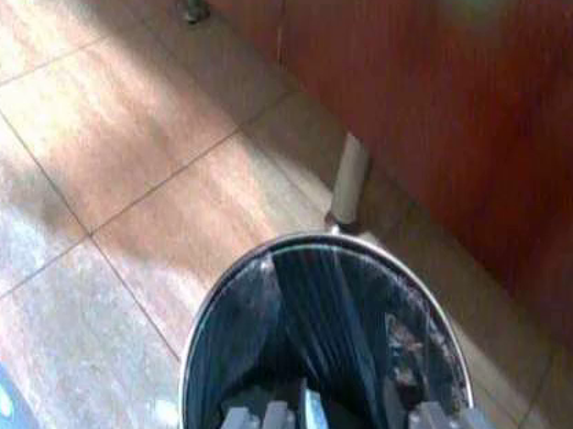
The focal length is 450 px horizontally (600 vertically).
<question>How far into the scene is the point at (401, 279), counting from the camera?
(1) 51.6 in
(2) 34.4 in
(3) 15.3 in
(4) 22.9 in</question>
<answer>(3) 15.3 in</answer>
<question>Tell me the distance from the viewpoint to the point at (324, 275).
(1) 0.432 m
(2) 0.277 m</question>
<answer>(1) 0.432 m</answer>
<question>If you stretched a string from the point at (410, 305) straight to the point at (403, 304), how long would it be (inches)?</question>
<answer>0.3 in</answer>
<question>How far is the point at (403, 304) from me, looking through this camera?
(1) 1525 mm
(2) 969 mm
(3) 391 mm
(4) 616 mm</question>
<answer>(3) 391 mm</answer>
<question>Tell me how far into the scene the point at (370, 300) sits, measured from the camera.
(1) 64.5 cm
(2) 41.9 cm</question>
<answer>(2) 41.9 cm</answer>
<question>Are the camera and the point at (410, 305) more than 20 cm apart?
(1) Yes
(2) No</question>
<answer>(1) Yes</answer>
